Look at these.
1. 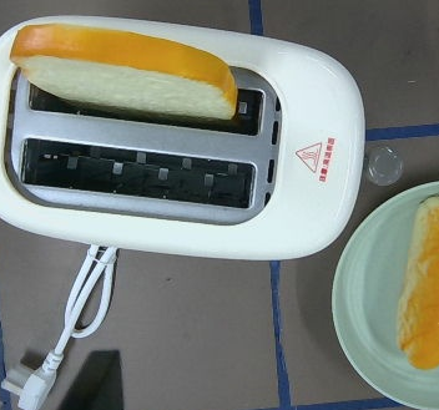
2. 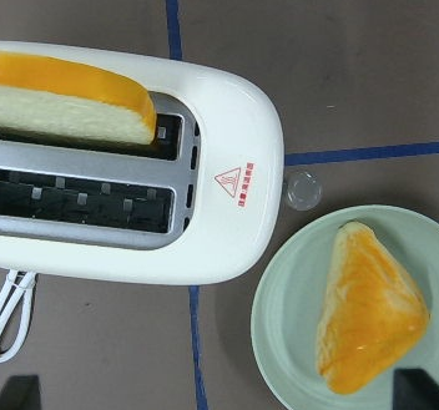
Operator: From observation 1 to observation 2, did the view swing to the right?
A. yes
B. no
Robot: A. yes
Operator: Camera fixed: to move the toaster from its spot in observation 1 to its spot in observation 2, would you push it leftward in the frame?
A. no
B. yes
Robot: B. yes
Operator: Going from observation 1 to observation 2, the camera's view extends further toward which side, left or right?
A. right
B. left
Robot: A. right
